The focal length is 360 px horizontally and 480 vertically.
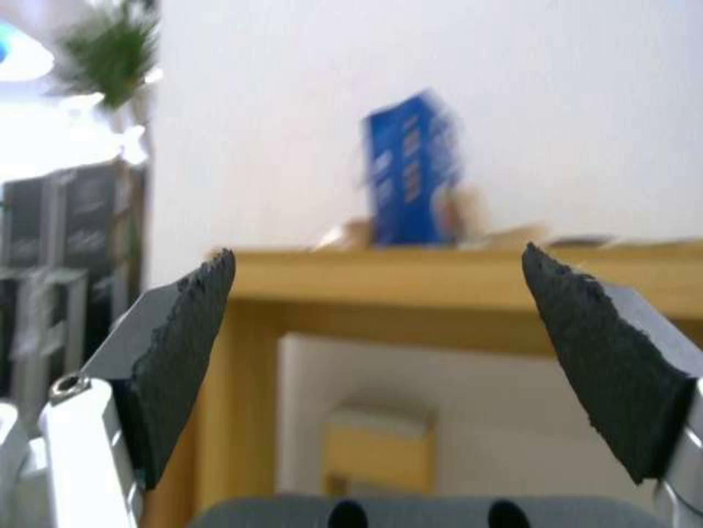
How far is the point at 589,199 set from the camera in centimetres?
113.7

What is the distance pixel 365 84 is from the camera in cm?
145.3

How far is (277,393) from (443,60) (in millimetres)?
1135

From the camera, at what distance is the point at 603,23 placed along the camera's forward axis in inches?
45.01

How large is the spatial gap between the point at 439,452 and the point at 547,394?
398 millimetres

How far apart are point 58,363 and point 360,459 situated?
178.3 cm

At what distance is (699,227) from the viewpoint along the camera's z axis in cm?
102.8

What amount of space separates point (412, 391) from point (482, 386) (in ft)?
0.83

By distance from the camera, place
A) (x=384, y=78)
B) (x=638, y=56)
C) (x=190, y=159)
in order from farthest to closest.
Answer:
(x=190, y=159) > (x=384, y=78) > (x=638, y=56)

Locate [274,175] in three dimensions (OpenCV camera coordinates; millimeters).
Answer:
(-340, -301, 1592)

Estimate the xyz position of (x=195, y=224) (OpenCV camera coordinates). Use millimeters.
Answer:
(-770, -154, 1759)

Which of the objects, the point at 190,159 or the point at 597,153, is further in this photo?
the point at 190,159

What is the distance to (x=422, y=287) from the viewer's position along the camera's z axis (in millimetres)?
898

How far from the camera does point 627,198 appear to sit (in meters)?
1.10

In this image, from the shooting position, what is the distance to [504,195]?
4.058 feet

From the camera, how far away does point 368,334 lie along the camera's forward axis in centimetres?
131.7

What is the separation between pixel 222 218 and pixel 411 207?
1043 millimetres

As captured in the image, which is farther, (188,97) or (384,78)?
(188,97)

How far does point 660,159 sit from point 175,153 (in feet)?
6.47

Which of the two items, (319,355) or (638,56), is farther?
(319,355)

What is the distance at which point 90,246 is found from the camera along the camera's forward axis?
7.537 ft

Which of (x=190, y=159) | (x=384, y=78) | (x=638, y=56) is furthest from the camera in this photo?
(x=190, y=159)

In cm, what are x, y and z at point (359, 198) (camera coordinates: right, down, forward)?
(3.1, -20.3, 144.0)
